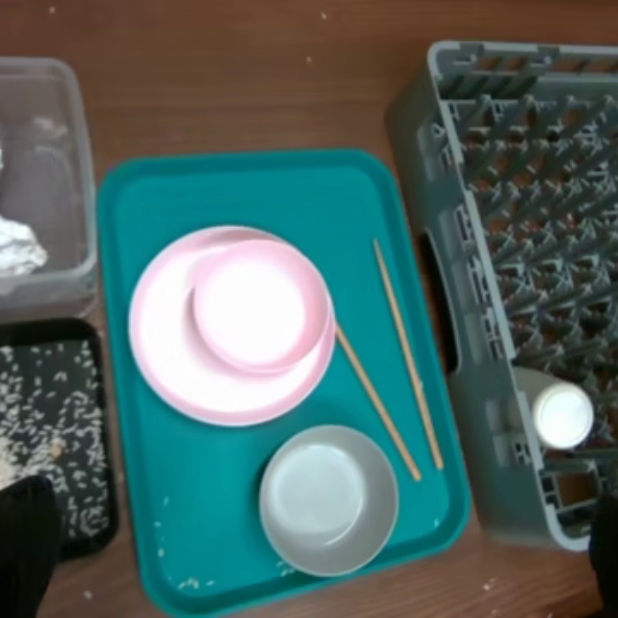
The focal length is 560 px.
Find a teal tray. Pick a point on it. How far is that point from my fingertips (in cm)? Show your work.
Where the fingertips would meet: pixel (322, 507), depth ≈ 9.5 cm
Teal tray: pixel (316, 196), depth ≈ 58.9 cm
Forward = object depth - fingertip depth = 58.9 - 9.5 = 49.4 cm
Right of the fingertips ≈ -1.1 cm
Down from the fingertips ≈ -15.4 cm
Total distance = √(forward² + right² + down²) = √(49.4² + (-1.1)² + (-15.4)²) = 51.8 cm
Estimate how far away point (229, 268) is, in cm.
50.4
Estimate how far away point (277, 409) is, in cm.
49.6
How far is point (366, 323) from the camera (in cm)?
56.6
